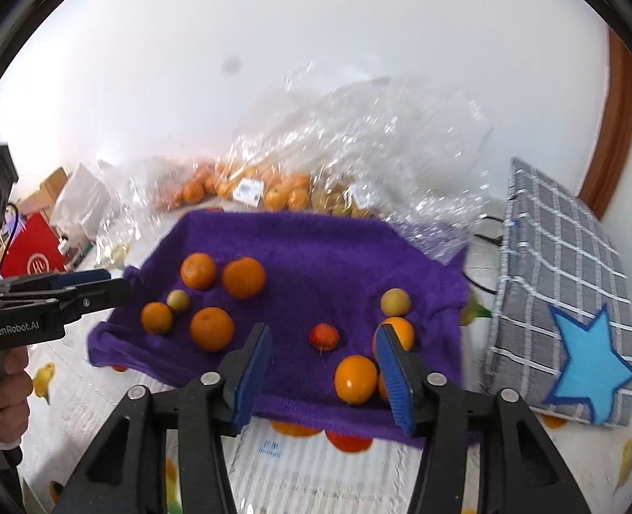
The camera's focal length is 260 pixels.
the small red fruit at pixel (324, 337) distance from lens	7.9 in
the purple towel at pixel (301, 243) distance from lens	12.0 in
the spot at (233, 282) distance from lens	9.2 in
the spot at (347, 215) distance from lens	12.9 in
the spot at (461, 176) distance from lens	8.7 in
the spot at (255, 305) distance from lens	9.8 in
